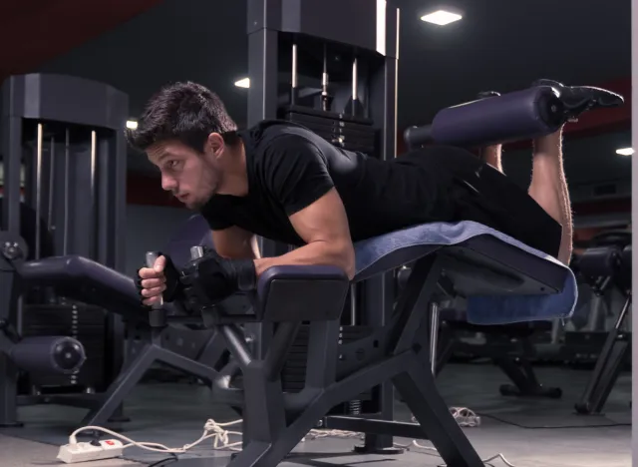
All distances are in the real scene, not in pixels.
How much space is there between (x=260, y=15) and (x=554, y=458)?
153cm

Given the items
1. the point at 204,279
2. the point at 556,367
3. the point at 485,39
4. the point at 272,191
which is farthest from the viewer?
the point at 556,367

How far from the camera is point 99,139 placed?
147 inches

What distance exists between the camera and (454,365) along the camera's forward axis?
9.00 metres

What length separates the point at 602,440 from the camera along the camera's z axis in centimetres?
292

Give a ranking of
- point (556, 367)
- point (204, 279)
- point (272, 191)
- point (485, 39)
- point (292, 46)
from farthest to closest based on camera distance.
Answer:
point (556, 367) > point (485, 39) > point (292, 46) > point (272, 191) > point (204, 279)

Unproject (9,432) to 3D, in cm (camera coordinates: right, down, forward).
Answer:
(-110, 70, 303)

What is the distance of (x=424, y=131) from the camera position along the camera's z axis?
2.37m

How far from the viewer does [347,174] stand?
1885mm

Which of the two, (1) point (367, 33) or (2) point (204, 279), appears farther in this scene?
(1) point (367, 33)

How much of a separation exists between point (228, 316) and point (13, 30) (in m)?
4.39

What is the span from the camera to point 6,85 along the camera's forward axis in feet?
11.5

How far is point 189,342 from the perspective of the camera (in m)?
3.48

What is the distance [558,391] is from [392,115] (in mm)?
2628

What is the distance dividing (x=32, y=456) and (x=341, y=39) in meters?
1.52

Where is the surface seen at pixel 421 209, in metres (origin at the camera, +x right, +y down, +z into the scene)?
(0.23, -0.05, 1.92)

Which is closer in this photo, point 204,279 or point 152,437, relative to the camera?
point 204,279

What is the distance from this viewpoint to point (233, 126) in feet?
6.08

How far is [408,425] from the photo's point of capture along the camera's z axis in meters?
1.98

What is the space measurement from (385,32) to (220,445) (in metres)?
1.41

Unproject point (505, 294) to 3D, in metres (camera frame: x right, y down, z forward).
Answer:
(0.45, 0.15, 2.06)

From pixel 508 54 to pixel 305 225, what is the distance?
5.84 metres

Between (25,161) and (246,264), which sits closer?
(246,264)
